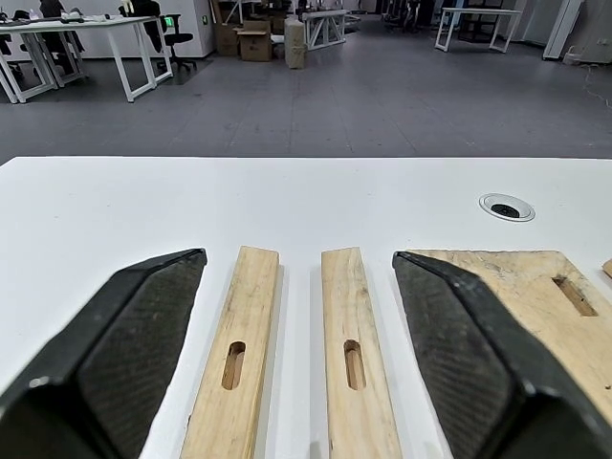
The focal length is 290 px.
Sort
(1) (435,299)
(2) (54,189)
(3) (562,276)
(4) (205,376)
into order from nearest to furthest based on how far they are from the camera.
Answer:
(1) (435,299) < (4) (205,376) < (3) (562,276) < (2) (54,189)

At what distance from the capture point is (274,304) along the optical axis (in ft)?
0.786

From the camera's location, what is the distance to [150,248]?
0.290 metres

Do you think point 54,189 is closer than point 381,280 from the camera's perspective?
No

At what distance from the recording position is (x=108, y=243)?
11.61 inches

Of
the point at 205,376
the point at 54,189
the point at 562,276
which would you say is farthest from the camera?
the point at 54,189

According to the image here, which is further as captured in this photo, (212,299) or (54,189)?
(54,189)

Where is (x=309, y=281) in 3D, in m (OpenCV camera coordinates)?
(0.002, 0.032, 0.259)

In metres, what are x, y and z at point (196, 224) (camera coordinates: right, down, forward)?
(-0.123, -0.023, 0.320)

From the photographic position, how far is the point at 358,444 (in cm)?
14.9

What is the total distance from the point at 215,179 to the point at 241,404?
1.008ft

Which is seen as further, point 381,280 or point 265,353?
point 381,280

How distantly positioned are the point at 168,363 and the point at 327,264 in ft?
0.594

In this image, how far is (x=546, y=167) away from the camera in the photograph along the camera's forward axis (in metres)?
0.426

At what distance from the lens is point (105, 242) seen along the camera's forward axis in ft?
0.971

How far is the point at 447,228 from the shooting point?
1.050 feet

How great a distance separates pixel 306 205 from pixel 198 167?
0.180 meters

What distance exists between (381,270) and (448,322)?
20.9 centimetres

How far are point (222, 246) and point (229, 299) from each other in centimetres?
9.4

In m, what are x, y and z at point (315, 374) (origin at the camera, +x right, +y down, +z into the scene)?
(0.005, 0.088, 0.197)

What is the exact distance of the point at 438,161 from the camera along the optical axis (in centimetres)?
43.9

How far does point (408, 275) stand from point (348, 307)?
0.131m

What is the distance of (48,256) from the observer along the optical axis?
0.279 m
